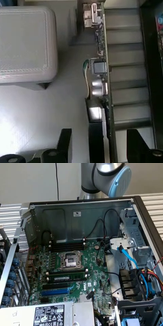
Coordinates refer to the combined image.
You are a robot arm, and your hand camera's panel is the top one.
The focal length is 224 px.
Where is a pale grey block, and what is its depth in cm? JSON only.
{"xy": [15, 43], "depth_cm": 7.8}
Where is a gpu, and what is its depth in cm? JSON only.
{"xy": [99, 78], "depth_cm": 14.3}
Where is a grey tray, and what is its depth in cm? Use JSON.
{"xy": [15, 123], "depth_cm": 20.2}
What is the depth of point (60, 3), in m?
0.231
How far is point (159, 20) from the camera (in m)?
0.219
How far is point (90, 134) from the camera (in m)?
0.137
